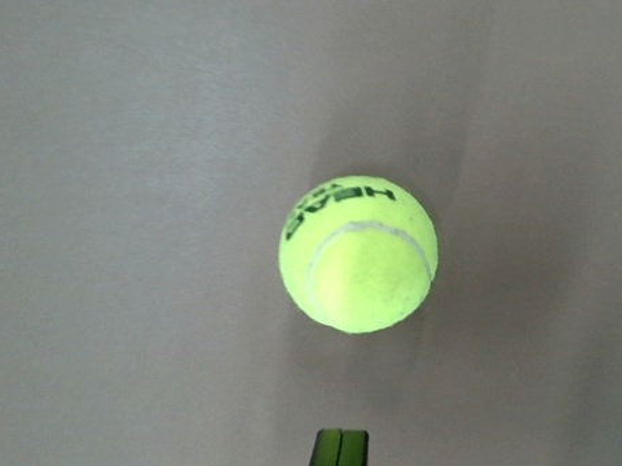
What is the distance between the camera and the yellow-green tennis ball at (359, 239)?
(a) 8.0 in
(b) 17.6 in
(a)
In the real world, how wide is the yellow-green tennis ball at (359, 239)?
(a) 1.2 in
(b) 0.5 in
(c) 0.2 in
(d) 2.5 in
(d)
